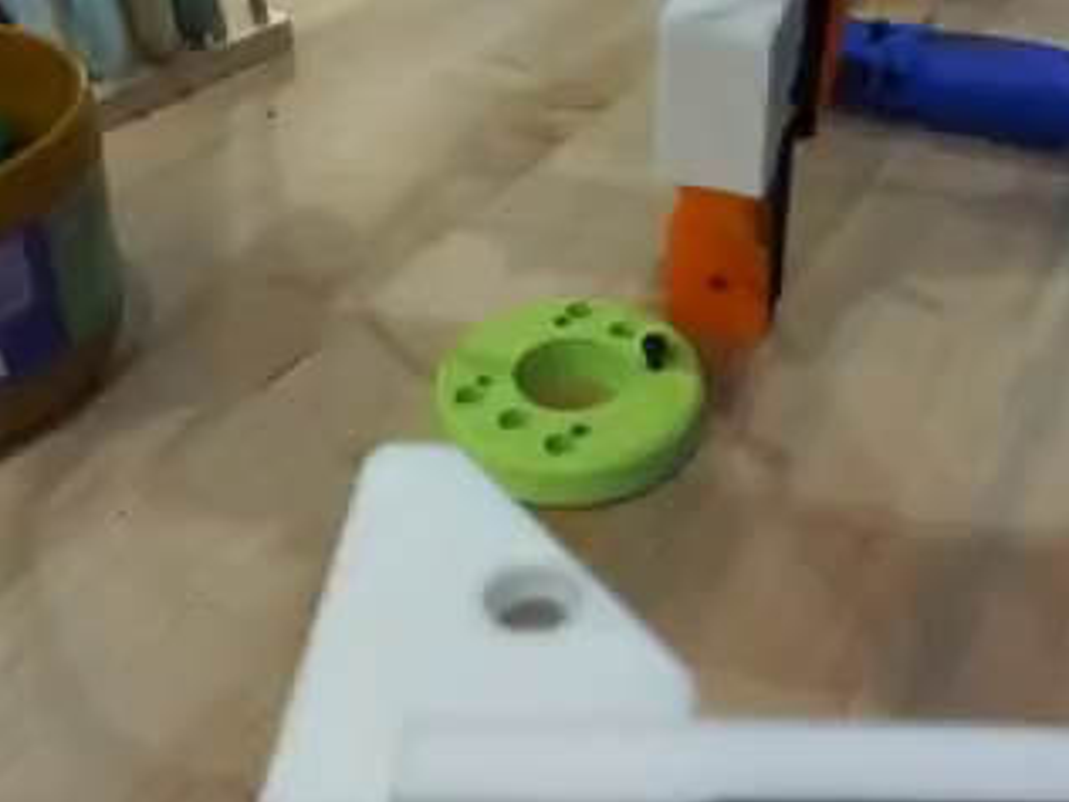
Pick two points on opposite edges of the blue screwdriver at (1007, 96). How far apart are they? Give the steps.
Real size ~ 4.5 cm
Opposite edges: (1000, 139), (1016, 43)
Apparent size = sqrt((1016 - 1000)**2 + (139 - 43)**2) = 97 px
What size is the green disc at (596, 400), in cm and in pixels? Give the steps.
Real size ~ 8.5 cm
Opposite edges: (442, 417), (701, 389)
Apparent size = sqrt((701 - 442)**2 + (417 - 389)**2) = 261 px
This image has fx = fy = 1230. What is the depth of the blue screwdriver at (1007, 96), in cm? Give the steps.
Distance = focal length * real size / apparent size = 1230 * 4.5 / 97 = 57.1 cm
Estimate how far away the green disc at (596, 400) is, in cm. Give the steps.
Distance = focal length * real size / apparent size = 1230 * 8.5 / 261 = 40.1 cm
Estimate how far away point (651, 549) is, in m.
0.377
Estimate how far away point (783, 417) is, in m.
0.425
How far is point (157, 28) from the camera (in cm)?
57.8
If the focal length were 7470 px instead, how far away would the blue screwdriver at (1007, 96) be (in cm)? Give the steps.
Distance = focal length * real size / apparent size = 7470 * 4.5 / 97 = 346.5 cm
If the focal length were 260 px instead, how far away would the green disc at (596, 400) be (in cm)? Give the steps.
Distance = focal length * real size / apparent size = 260 * 8.5 / 261 = 8.5 cm
